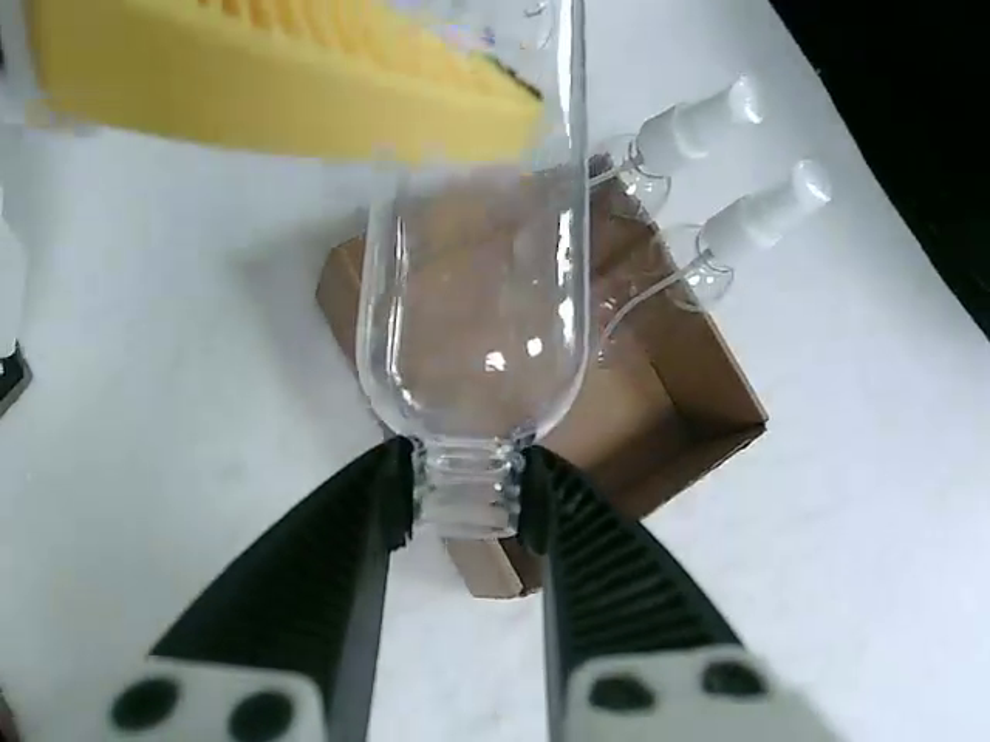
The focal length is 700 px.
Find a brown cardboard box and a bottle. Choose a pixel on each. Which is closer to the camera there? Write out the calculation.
Brown cardboard box: at (658, 416), depth ≈ 35.3 cm
Bottle: at (472, 317), depth ≈ 13.1 cm
Compare the depths: 13.1 < 35.3
Closer to the camera: bottle
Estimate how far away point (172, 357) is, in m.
0.29
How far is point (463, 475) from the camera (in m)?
0.13
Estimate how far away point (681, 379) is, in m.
0.34
